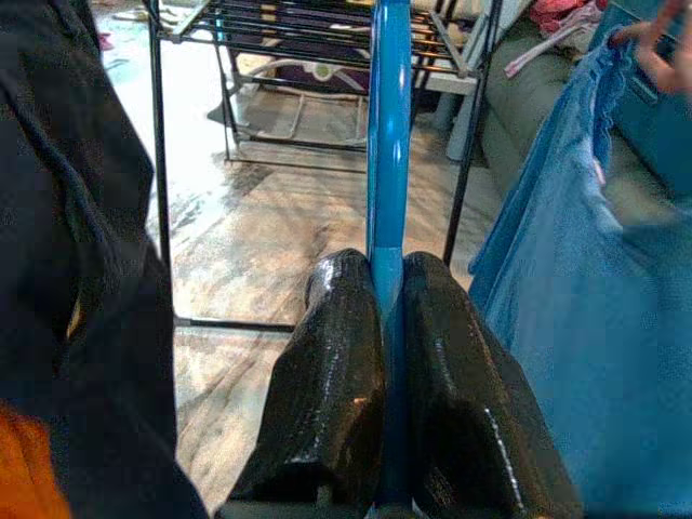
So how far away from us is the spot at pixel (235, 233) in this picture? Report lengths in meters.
1.091 meters
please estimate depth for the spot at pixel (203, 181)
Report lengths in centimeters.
121.8 centimeters
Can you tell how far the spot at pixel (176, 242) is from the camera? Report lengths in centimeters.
104.2 centimeters
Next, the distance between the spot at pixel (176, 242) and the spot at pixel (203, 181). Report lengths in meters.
0.249 meters
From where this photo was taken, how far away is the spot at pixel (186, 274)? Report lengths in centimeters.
98.2 centimeters
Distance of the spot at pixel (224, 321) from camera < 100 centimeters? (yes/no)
yes
